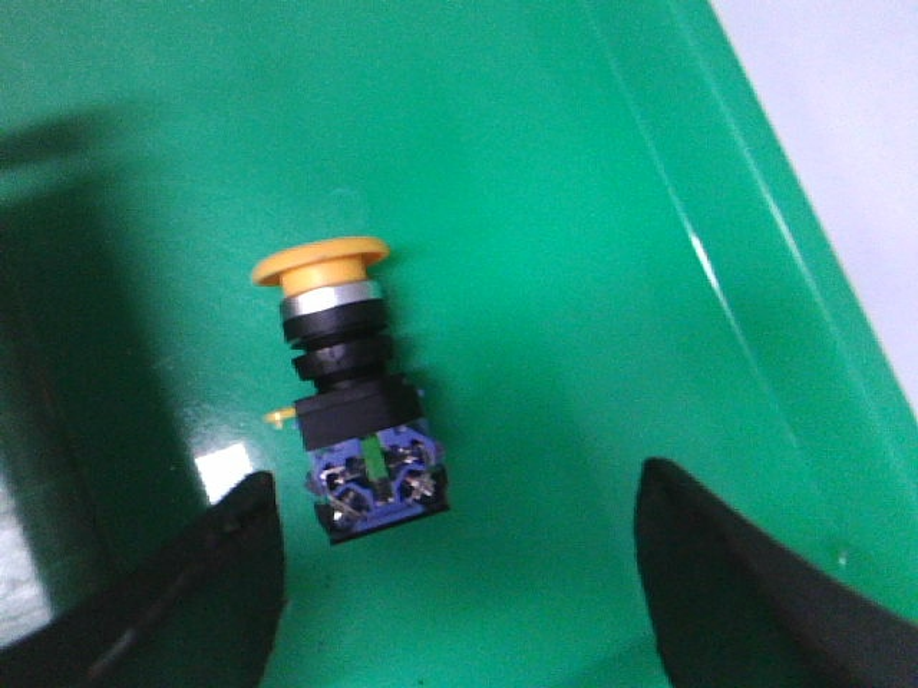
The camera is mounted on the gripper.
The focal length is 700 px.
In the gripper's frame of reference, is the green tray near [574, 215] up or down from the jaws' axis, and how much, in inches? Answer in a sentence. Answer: The gripper's vertical error to the green tray near [574, 215], expressed in its own frame, is 0.8 in up.
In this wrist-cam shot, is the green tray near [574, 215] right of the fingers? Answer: yes
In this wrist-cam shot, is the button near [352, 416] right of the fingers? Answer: no
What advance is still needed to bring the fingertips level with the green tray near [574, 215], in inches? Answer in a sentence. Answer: To be level with the green tray near [574, 215], the gripper must still advance 5.8 in.
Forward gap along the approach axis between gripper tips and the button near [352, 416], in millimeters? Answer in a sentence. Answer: Looking down the gripper's axis, the fingertips are behind the button near [352, 416] by 74 mm.
